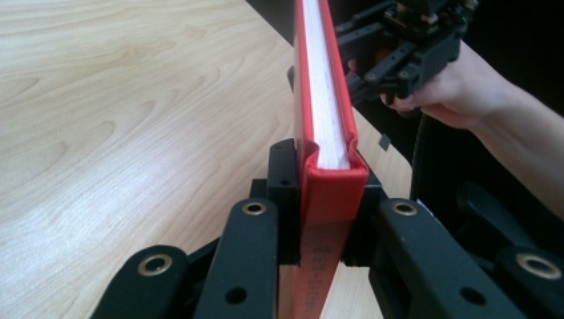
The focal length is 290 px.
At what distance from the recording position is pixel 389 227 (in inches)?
2.74

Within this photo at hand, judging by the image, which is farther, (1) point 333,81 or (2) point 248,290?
(1) point 333,81

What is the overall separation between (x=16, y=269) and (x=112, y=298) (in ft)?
0.601

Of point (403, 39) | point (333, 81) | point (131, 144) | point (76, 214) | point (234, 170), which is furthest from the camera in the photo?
point (234, 170)

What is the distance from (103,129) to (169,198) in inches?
3.29

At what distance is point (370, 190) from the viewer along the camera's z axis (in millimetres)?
80

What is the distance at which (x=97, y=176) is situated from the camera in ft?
0.745

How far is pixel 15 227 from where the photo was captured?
182 millimetres

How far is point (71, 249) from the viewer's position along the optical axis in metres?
0.193

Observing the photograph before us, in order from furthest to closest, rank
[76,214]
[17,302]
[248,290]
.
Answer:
[76,214]
[17,302]
[248,290]

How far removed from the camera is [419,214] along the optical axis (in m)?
0.073

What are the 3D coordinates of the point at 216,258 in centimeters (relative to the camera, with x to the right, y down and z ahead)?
(-1.3, 2.0, 5.8)

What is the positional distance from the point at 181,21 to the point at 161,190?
0.860ft

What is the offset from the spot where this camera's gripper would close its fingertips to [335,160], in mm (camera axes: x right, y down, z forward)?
(3, -2, -41)

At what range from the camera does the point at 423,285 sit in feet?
0.173

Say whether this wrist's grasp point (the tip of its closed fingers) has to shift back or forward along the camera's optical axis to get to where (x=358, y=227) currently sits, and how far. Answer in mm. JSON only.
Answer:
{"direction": "back", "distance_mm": 28}

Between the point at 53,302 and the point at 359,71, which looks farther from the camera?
the point at 359,71

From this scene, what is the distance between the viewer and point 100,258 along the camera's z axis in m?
0.199

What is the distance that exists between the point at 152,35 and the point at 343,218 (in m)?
0.363

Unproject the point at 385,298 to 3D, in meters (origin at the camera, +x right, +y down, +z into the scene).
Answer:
(0.025, 0.034, 0.070)

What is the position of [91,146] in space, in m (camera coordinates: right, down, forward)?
(-0.157, -0.011, 0.236)

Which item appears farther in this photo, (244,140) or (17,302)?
(244,140)

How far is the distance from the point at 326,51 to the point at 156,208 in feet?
0.656

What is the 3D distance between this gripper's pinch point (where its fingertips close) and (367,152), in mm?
411

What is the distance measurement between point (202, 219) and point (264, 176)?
0.094 m

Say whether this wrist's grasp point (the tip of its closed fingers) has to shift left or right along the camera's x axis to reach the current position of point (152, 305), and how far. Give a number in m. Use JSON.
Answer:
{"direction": "left", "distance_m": 0.032}

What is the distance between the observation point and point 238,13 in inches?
19.49
